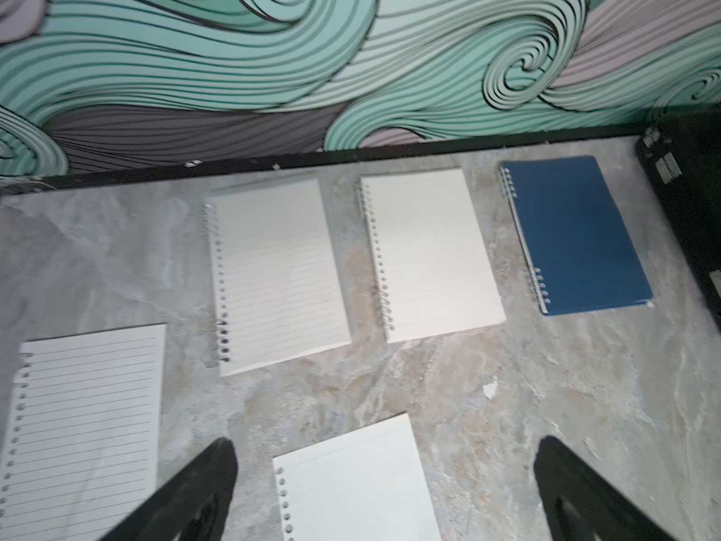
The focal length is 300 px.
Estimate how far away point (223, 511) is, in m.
0.087
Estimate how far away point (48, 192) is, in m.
0.392
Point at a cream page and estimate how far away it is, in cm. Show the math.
Position in the image: (355, 487)
Edge pixels: (280, 514), (424, 476)
Apparent size = sqrt((424 - 280)**2 + (514 - 476)**2) = 149 px
True size ~ 14.6 cm
Distance from the camera = focal length * true size / apparent size = 300 * 14.6 / 149 = 29.4 cm
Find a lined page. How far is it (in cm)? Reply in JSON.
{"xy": [84, 422], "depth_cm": 31.2}
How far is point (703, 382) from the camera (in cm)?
36.0
